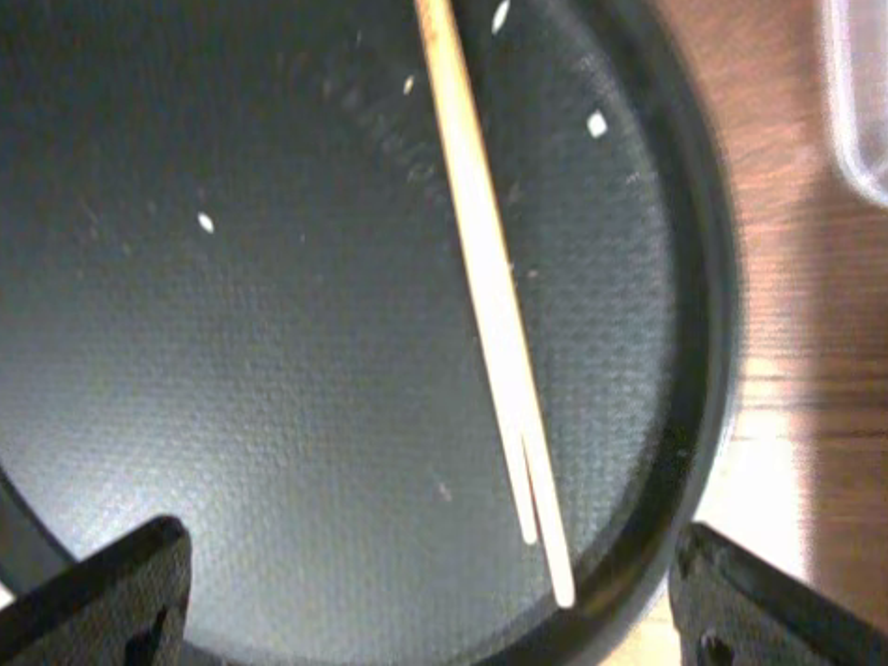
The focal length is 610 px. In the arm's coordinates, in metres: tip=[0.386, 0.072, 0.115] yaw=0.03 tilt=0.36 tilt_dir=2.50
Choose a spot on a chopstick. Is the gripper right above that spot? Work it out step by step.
Chopstick: pixel (479, 225)
Going straight down, the gripper lands at: (524, 363)
Offset right in the picture ≈ -0.016 m
Offset up in the picture ≈ 0.045 m
Picture right, in the arm's axes = (cos(yaw), sin(yaw)) = (cos(0.03), sin(0.03)) = (1.000, 0.030)
Picture up, in the arm's axes = (-sin(yaw), cos(yaw)) = (-0.030, 1.000)
Move = offset right × picture right + offset up × picture up = -0.016 × (1.000, 0.030) + 0.045 × (-0.030, 1.000) = (-0.017, 0.045) m
New position = tip + move = (0.386, 0.072) + (-0.017, 0.045) = (0.369, 0.117) m
Distance to move = √((-0.017)² + 0.045²) = 0.048 m
Lined up (within 0.02 m)? 0.048 ≥ 0.02, so no
